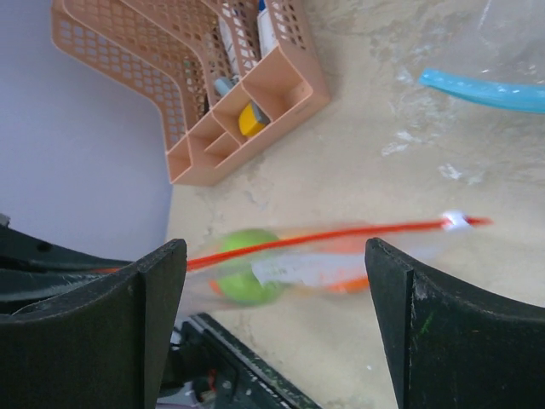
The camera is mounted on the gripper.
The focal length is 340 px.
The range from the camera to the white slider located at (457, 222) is fourteen inches.
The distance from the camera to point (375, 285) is five inches.
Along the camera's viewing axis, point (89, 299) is three inches out.
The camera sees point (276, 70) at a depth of nineteen inches.
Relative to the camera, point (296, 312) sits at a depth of twenty inches.
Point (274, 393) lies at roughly twenty-one inches from the camera.
